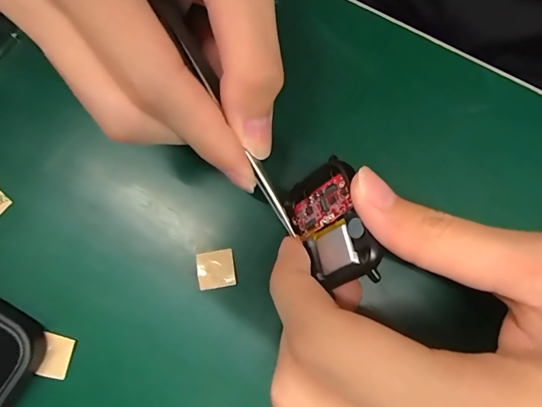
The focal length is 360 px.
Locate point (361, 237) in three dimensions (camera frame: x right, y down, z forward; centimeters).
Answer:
(3.1, 1.1, 12.0)

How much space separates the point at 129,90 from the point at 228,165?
1.57 inches

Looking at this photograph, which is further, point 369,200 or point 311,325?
point 369,200

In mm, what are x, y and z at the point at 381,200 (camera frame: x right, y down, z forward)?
(36, -1, 114)

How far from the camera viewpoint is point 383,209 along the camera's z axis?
112 mm

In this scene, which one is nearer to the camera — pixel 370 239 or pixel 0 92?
pixel 370 239

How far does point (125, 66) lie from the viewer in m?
0.11

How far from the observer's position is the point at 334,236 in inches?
5.22

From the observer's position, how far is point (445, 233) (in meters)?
0.10

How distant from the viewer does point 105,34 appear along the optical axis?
0.358 ft

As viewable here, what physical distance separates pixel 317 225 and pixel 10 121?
0.18m

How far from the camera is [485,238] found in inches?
4.00

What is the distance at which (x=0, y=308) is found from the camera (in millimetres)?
149

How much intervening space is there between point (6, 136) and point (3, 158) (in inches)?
0.50

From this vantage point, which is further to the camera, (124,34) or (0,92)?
(0,92)

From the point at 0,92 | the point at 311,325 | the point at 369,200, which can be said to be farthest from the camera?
the point at 0,92

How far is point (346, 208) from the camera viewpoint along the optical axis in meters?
0.13

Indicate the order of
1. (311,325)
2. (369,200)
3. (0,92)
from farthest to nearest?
(0,92) > (369,200) > (311,325)

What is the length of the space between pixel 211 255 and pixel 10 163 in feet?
0.47

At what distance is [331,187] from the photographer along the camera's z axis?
134mm

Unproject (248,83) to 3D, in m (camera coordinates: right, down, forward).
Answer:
(-0.007, -0.040, 0.120)
